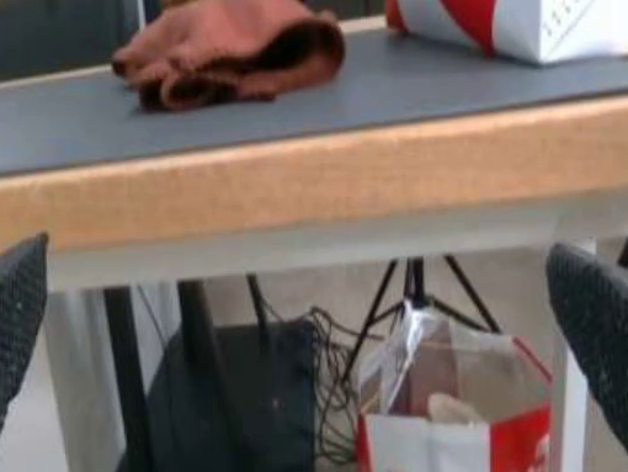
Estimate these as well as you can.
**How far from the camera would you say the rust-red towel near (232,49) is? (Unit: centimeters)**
29.8 centimeters

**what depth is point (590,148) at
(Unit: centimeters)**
21.5 centimeters

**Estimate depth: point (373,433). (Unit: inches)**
38.2 inches

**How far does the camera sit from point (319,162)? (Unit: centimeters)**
21.7 centimeters

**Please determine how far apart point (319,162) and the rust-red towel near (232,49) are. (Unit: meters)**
0.104 meters

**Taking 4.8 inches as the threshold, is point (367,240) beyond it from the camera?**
yes

